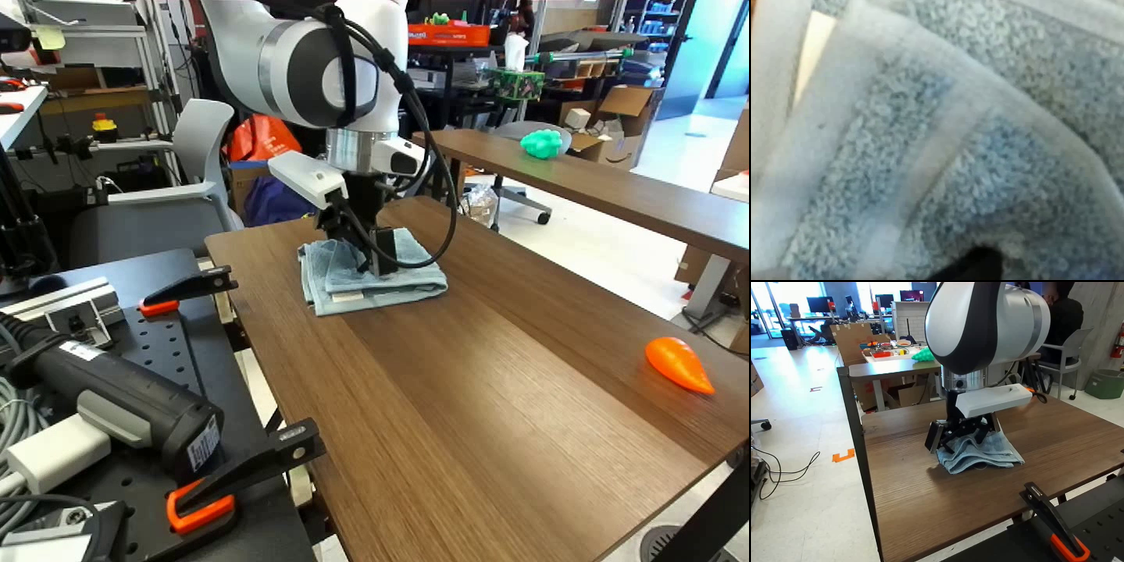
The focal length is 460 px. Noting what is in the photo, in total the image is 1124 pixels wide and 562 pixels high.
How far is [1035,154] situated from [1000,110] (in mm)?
15

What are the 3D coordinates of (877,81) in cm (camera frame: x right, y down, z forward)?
(-1.5, -1.5, 12.3)

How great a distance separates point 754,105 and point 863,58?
0.034 m

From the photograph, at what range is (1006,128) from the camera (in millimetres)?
119

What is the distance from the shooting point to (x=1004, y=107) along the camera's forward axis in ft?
0.390

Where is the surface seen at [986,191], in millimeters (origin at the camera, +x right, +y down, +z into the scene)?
(13, 14, 122)

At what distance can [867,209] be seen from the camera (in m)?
0.130

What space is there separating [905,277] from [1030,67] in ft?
0.222

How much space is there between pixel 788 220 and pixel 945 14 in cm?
7.0

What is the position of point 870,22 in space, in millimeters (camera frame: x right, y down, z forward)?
(-16, -30, 123)

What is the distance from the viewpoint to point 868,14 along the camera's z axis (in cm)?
12.3

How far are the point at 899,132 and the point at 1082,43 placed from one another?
0.173ft

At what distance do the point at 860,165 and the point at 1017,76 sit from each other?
4.8 centimetres

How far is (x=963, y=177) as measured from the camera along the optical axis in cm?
12.3

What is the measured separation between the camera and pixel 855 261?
131mm

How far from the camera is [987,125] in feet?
0.393

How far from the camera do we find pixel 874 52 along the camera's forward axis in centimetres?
12.2

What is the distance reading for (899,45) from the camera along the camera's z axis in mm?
121
